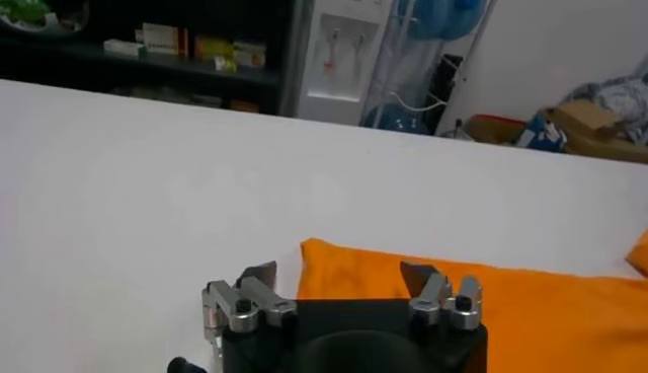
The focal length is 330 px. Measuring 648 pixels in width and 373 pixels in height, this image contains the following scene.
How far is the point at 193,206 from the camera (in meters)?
0.265

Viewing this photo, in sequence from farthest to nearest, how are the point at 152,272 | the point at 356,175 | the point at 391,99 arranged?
1. the point at 391,99
2. the point at 356,175
3. the point at 152,272

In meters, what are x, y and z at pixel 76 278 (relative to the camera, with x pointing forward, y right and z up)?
(0.197, -0.150, -0.053)

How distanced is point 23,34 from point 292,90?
1.008m

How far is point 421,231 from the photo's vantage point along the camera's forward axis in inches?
11.71

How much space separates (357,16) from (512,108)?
4.331 feet

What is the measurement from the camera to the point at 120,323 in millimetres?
182

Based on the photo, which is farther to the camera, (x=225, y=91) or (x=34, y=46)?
(x=225, y=91)

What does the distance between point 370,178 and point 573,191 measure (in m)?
0.281

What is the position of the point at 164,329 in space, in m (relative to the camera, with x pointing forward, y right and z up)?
(0.184, -0.091, -0.078)

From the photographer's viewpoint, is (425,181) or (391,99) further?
(391,99)

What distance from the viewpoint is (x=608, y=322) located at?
25.1 centimetres

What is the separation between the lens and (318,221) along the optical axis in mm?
281

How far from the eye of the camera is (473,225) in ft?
1.050

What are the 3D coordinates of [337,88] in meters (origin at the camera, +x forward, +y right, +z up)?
(1.437, 0.046, 0.435)

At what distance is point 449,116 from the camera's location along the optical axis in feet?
6.610

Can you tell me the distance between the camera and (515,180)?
0.413 meters

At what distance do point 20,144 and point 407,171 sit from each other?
366mm

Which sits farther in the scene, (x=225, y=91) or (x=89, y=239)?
(x=225, y=91)

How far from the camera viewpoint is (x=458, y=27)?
128.1cm

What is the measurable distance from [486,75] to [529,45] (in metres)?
0.261

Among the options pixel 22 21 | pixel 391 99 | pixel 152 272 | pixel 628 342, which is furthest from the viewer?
pixel 391 99

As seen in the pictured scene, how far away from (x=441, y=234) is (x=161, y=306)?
228mm
